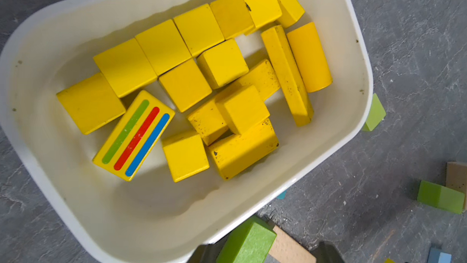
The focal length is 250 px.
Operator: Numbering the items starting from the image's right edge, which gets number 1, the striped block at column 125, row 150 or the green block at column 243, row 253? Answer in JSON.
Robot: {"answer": "the green block"}
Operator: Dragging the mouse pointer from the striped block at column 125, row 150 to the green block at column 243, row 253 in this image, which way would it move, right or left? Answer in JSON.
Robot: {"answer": "right"}
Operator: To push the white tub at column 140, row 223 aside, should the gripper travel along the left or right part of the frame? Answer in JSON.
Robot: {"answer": "left"}
